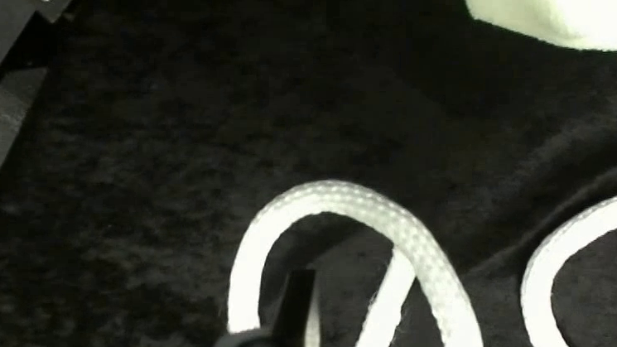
depth of point (117,210)
Measure in inches. 11.5 inches.
Please tell me the depth of point (336,278) as seen from the camera. Measure in inches. 11.5 inches.
Where along the depth axis is point (100,262), counting from the camera in inches? 11.8 inches.
I want to know how far point (65,194) is from the camera. Measure in inches. 11.4 inches.
Tell me the distance from the viewpoint to point (520,316). Measure in inches. 11.3 inches.
In the actual world, point (65,194) is how far from point (100,262) in inches? 1.4 inches.
Measure how far point (117,210) and point (262,270) are from each other. Measure in inches. 2.8 inches.
What is the distance between point (336,278) and point (612,286), measured point to point in inches? 5.3 inches.
